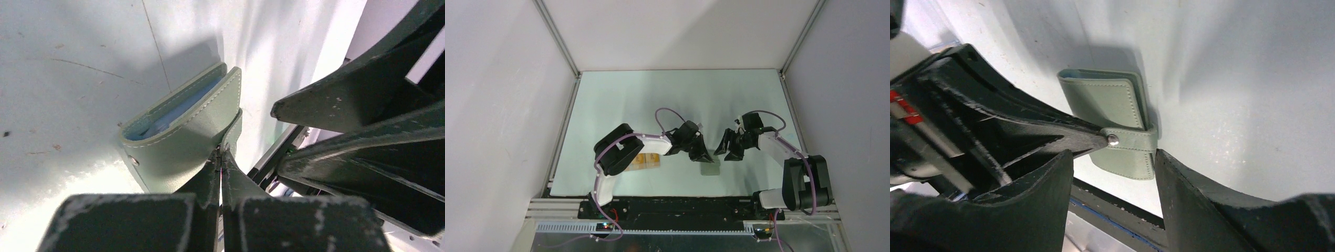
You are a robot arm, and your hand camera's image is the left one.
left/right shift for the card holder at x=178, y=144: Left: 2 cm.
